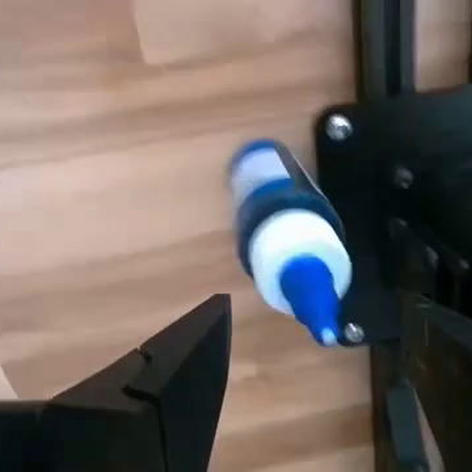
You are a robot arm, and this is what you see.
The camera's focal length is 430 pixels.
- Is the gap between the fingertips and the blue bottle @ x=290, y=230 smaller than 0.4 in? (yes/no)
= no
